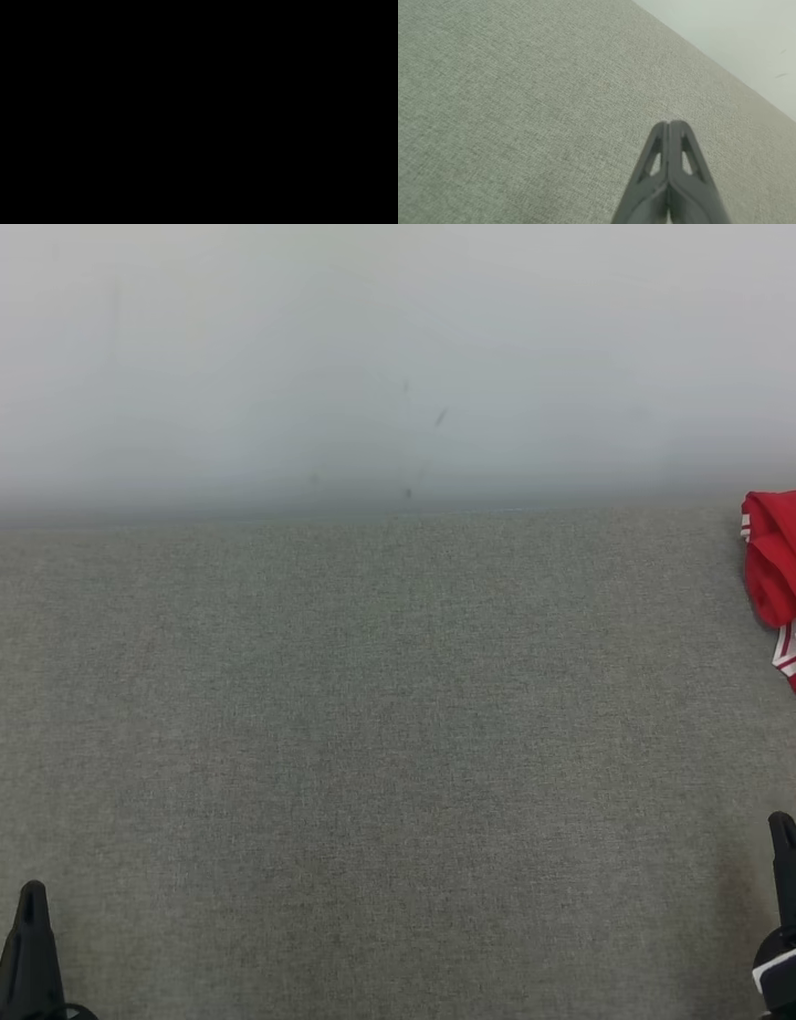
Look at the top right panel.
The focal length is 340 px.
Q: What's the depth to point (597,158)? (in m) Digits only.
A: 0.204
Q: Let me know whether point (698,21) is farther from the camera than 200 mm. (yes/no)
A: yes
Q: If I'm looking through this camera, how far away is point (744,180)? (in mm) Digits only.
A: 256
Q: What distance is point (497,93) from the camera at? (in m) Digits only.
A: 0.205
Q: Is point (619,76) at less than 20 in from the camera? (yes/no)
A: yes
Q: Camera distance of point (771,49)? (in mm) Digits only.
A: 554
